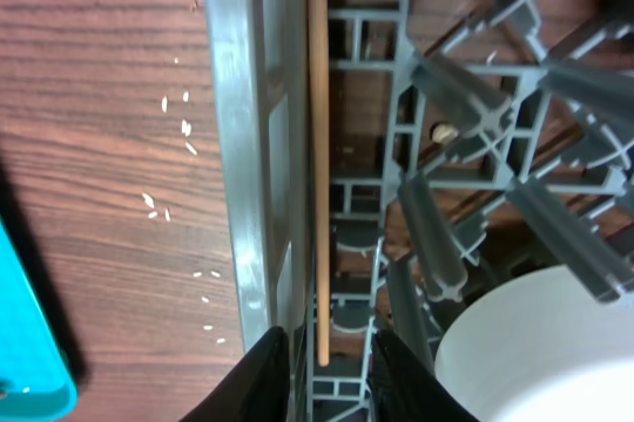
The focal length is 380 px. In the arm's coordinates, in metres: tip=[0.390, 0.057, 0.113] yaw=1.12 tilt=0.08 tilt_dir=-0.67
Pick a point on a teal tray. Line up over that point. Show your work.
Teal tray: pixel (9, 355)
Going straight down, the gripper lands at: (333, 182)
Offset right in the picture ≈ -0.239 m
Offset up in the picture ≈ -0.156 m
Picture right, in the arm's axes = (cos(yaw), sin(yaw)) = (cos(1.12), sin(1.12)) = (0.436, 0.900)
Picture up, in the arm's axes = (-sin(yaw), cos(yaw)) = (-0.900, 0.436)
Move = offset right · picture right + offset up · picture up = -0.239 · (0.436, 0.900) + (-0.156) · (-0.900, 0.436) = (0.036, -0.283) m
Target = tip + move = (0.390, 0.057) + (0.036, -0.283) = (0.426, -0.226) m
Length of the move = √(0.036² + (-0.283)²) = 0.285 m
Lined up already (within 0.02 m)? 0.285 ≥ 0.02, so no
